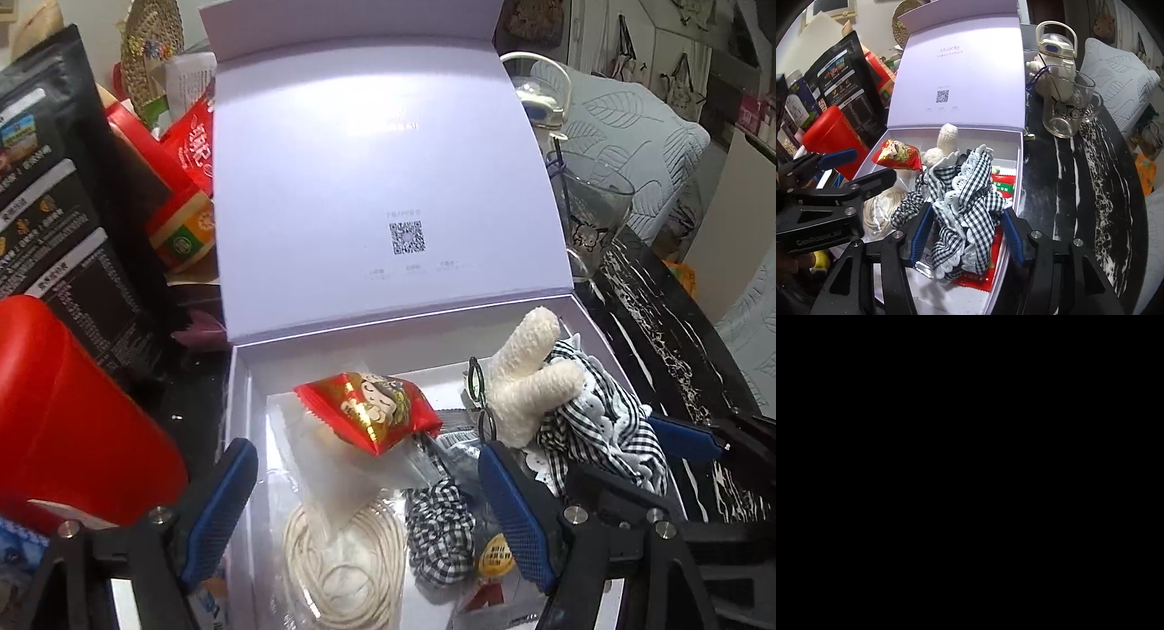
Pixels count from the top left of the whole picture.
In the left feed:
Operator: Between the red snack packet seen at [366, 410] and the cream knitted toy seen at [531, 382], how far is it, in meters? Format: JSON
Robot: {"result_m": 0.074}
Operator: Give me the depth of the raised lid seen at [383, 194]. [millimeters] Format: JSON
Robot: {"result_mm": 197}
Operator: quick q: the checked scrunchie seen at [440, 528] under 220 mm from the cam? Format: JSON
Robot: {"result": true}
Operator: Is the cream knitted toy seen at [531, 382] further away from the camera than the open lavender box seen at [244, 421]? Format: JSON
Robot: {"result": false}
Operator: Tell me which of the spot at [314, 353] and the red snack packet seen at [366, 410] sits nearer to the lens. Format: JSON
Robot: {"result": "red snack packet seen at [366, 410]"}
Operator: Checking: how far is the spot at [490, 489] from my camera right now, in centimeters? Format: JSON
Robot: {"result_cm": 9.9}
